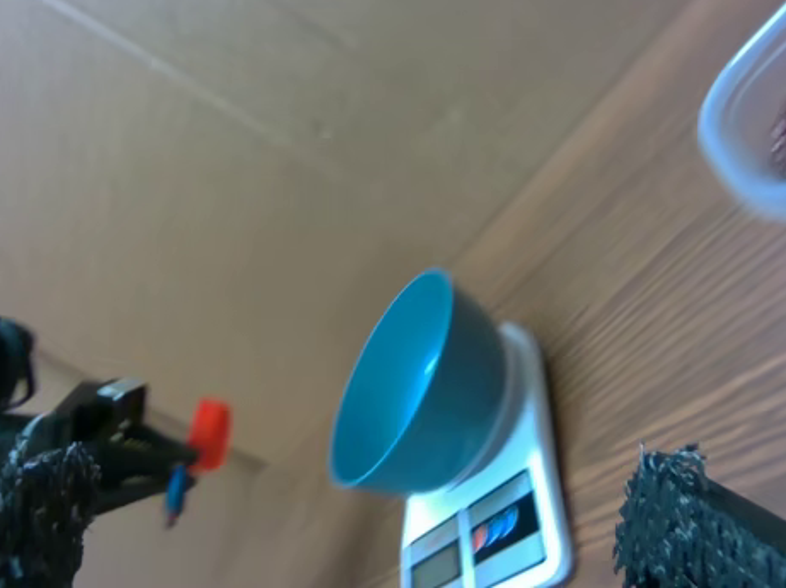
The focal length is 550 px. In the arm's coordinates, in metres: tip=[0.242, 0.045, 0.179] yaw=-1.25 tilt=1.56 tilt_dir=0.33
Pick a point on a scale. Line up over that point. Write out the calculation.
Scale: at (485, 539)
Going straight down, the gripper lands: below the image
Offset right in the image ≈ -0.150 m
Offset up in the image ≈ 0.172 m
Image right, in the arm's axes = (cos(yaw), sin(yaw)) = (cos(-1.25), sin(-1.25)) = (0.315, -0.949)
Image up, in the arm's axes = (-sin(yaw), cos(yaw)) = (0.949, 0.315)
Move = offset right × image right + offset up × image up = -0.150 × (0.315, -0.949) + 0.172 × (0.949, 0.315) = (0.116, 0.197) m
Goal = tip + move = (0.242, 0.045) + (0.116, 0.197) = (0.358, 0.242) m
Length of the move = √(0.116² + 0.197²) = 0.229 m
Lined up already (within 0.02 m)? 0.229 ≥ 0.02, so no
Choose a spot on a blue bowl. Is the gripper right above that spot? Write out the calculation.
Blue bowl: at (425, 392)
Going straight down, the gripper lands: below the image
Offset right in the image ≈ -0.089 m
Offset up in the image ≈ 0.194 m
Image right, in the arm's axes = (cos(yaw), sin(yaw)) = (cos(-1.25), sin(-1.25)) = (0.315, -0.949)
Image up, in the arm's axes = (-sin(yaw), cos(yaw)) = (0.949, 0.315)
Move = offset right × image right + offset up × image up = -0.089 × (0.315, -0.949) + 0.194 × (0.949, 0.315) = (0.156, 0.146) m
Goal = tip + move = (0.242, 0.045) + (0.156, 0.146) = (0.398, 0.191) m
Length of the move = √(0.156² + 0.146²) = 0.214 m
Lined up (within 0.02 m)? 0.214 ≥ 0.02, so no
